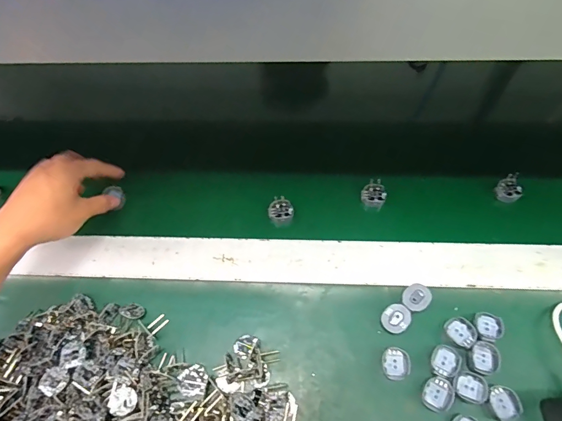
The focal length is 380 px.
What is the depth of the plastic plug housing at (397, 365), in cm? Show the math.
Edges: (395, 347), (395, 380)
True size ≈ 3.2 cm
Size in the image = 380 - 347 = 33 px
Distance = focal length * true size / size in the image = 380 * 3.2 / 33 = 36.8 cm
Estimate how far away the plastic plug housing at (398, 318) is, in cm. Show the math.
Edges: (380, 318), (411, 318)
True size ≈ 3.1 cm
Size in the image = 411 - 380 = 31 px
Distance = focal length * true size / size in the image = 380 * 3.1 / 31 = 38.0 cm
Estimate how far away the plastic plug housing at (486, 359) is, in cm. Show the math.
Edges: (484, 341), (484, 375)
True size ≈ 3.2 cm
Size in the image = 375 - 341 = 34 px
Distance = focal length * true size / size in the image = 380 * 3.2 / 34 = 35.8 cm
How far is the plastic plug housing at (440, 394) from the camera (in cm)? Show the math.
Edges: (438, 376), (438, 412)
True size ≈ 3.3 cm
Size in the image = 412 - 376 = 36 px
Distance = focal length * true size / size in the image = 380 * 3.3 / 36 = 34.8 cm
